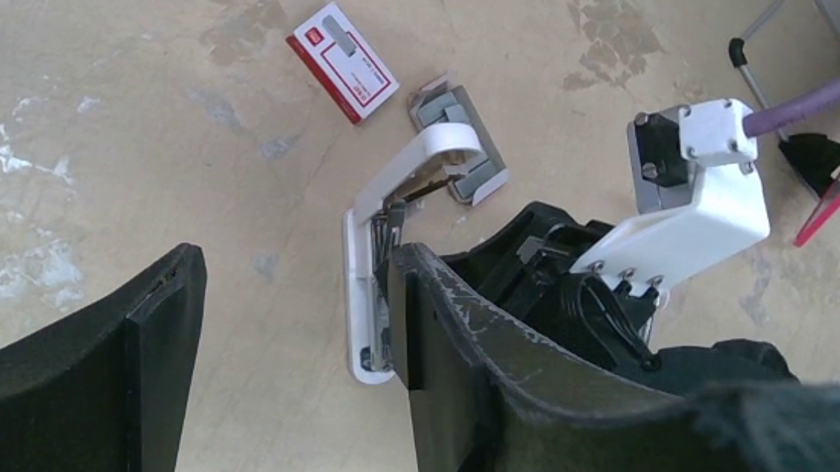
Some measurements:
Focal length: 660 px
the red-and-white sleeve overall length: 0.07 metres
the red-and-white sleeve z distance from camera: 0.40 metres
